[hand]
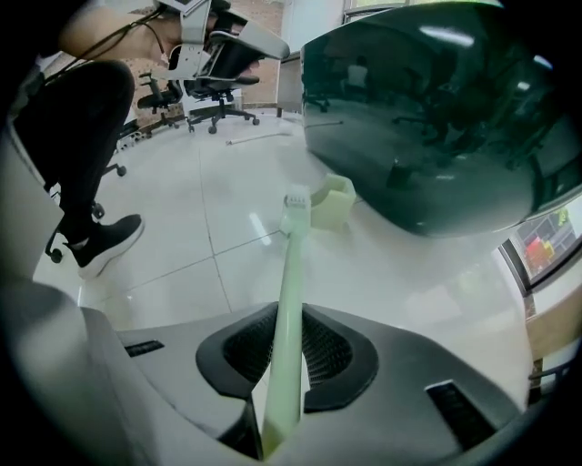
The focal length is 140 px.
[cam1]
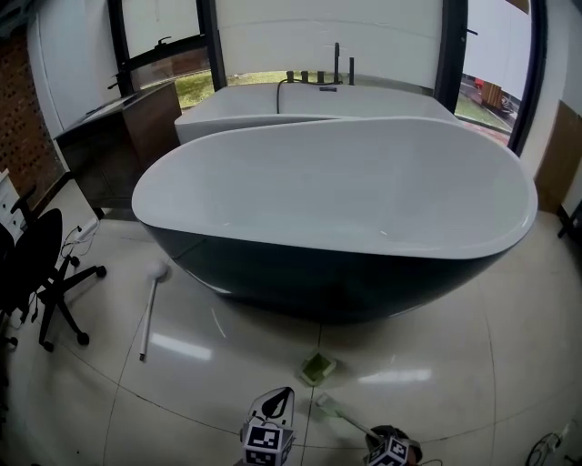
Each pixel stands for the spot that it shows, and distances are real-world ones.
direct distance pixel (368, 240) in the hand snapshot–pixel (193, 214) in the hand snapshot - 33.0 inches
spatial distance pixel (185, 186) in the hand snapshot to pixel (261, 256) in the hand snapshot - 28.2 inches
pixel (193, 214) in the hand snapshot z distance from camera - 23.7 inches
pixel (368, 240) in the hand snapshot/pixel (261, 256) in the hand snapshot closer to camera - pixel (261, 256) in the hand snapshot
